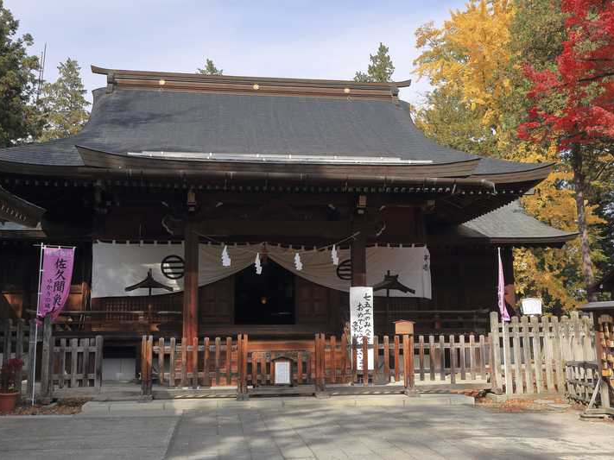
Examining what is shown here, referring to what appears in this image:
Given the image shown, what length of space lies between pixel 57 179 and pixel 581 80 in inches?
556

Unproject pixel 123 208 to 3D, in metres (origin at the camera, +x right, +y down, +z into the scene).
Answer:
(-4.25, -0.50, 12.36)

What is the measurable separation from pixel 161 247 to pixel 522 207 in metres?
12.6

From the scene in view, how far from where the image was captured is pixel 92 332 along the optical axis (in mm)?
11089

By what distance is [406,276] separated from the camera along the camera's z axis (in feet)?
43.2

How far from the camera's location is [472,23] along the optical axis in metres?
24.5

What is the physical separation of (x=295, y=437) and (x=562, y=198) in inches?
693

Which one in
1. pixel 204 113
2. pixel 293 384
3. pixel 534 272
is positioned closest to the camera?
pixel 293 384

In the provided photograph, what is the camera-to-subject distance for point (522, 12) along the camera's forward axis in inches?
763

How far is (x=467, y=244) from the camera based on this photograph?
1405 centimetres

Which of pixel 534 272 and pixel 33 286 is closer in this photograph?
pixel 33 286

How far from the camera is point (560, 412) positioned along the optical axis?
8587mm

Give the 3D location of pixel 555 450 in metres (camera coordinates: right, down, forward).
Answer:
(2.79, 2.48, 6.08)

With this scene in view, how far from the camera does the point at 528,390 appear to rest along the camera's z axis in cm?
966

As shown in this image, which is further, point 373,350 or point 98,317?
point 98,317

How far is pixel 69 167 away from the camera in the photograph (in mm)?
10119

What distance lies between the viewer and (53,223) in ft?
42.4

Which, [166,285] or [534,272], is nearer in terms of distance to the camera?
[166,285]

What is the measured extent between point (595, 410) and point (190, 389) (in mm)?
6351

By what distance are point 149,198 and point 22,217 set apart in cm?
331

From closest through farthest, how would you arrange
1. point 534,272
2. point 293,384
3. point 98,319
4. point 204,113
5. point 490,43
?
1. point 293,384
2. point 98,319
3. point 204,113
4. point 534,272
5. point 490,43

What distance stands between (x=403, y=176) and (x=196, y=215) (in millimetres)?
4135

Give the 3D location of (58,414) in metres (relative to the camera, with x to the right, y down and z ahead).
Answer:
(-3.86, 2.87, 8.28)
